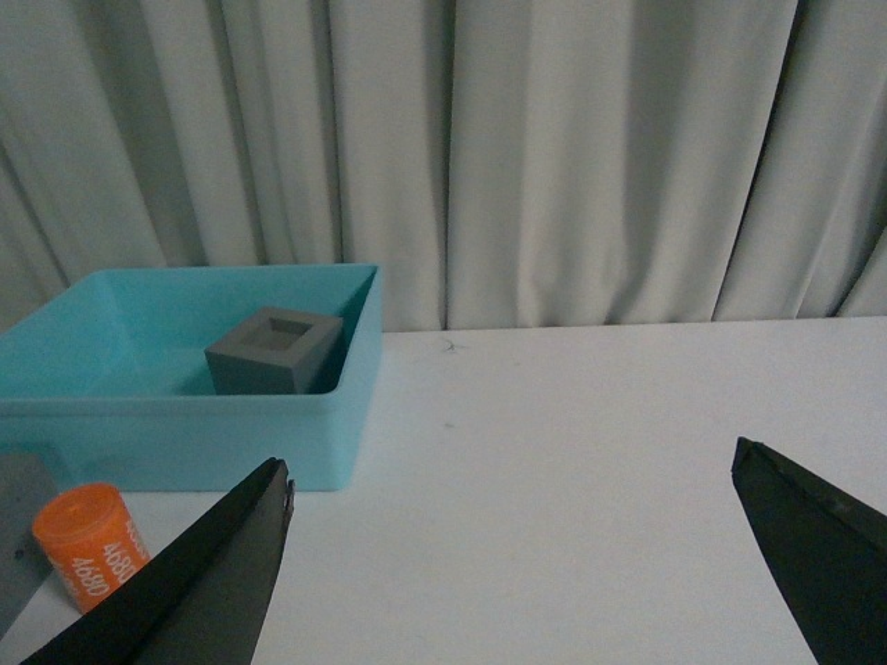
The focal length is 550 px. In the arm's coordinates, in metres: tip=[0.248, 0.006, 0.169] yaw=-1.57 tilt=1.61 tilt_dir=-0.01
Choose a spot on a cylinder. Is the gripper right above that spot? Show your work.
Cylinder: at (92, 543)
Going straight down, the gripper lands: below the image
Gap right in the image ≈ -0.223 m
Gap up in the image ≈ 0.152 m
Image right, in the arm's axes = (cos(yaw), sin(yaw)) = (cos(-1.57), sin(-1.57)) = (0.001, -1.000)
Image up, in the arm's axes = (-sin(yaw), cos(yaw)) = (1.000, 0.001)
Move = gap right * image right + gap up * image up = -0.223 * (0.001, -1.000) + 0.152 * (1.000, 0.001) = (0.152, 0.223) m
New position = tip + move = (0.248, 0.006) + (0.152, 0.223) = (0.400, 0.229) m
Distance to move = sqrt(0.152^2 + 0.223^2) = 0.270 m
Lined up (within 0.02 m)? 0.270 >= 0.02, so no
